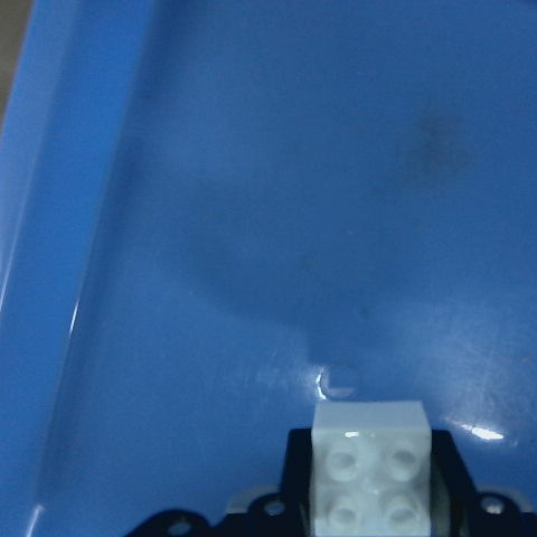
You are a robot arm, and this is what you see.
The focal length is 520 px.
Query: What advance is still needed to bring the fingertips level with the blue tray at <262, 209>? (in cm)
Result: around 4.4 cm
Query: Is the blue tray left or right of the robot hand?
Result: left
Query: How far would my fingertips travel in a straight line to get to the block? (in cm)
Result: around 2.9 cm
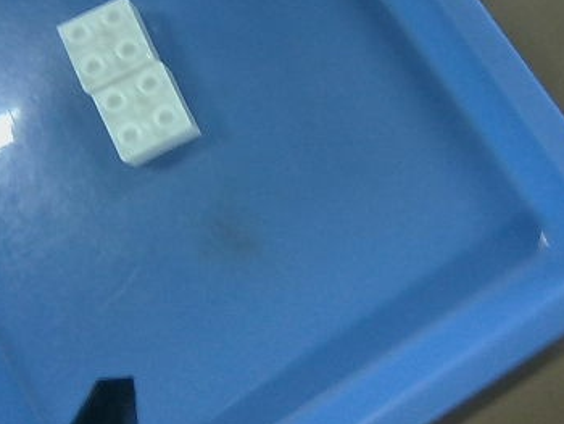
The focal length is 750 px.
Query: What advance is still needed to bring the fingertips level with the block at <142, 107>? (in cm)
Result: around 15.3 cm
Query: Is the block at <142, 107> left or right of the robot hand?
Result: left
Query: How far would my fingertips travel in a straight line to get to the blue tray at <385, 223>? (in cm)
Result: around 15.5 cm
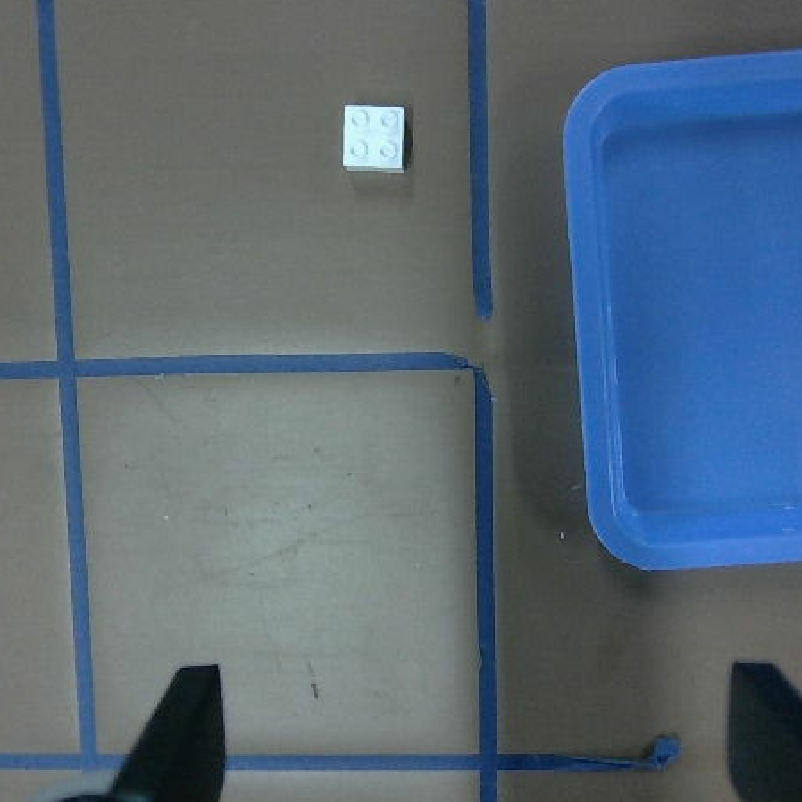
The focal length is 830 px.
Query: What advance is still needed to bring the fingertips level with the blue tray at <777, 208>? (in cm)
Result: around 31.3 cm
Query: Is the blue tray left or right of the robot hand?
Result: right
